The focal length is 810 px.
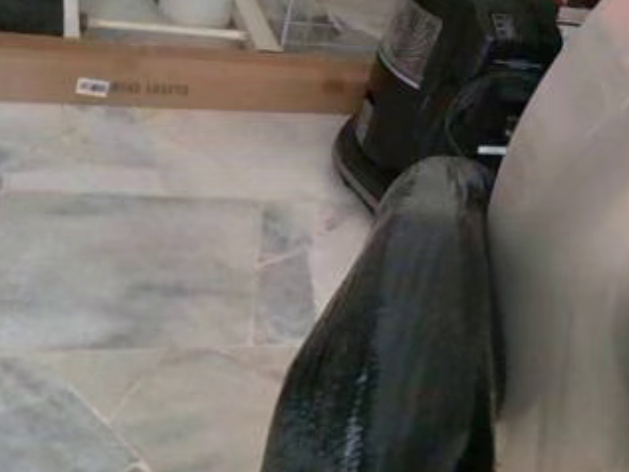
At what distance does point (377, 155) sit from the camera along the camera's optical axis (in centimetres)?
125.6

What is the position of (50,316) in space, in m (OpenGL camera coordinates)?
(-0.307, -0.092, -1.026)

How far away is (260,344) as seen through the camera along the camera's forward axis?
1048 mm

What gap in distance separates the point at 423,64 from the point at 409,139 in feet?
0.382

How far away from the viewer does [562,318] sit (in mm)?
74

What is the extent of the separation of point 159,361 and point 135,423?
3.44 inches

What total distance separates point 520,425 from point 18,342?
0.975 m

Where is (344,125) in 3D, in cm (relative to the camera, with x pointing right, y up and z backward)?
(5.4, 18.9, -135.9)

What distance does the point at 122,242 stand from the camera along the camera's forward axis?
1141 mm

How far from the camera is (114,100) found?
4.546 ft

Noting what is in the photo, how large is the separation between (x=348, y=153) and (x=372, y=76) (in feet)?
0.435

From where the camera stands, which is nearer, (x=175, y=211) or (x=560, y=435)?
(x=560, y=435)

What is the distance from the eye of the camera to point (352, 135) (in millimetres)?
1329

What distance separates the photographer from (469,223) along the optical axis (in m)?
0.077

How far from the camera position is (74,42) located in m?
1.358

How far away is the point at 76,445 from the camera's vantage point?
0.905 metres

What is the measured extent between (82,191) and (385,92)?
1.526 feet

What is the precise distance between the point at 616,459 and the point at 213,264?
3.506 feet

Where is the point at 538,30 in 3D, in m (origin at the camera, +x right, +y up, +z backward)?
(0.319, 0.293, -1.084)
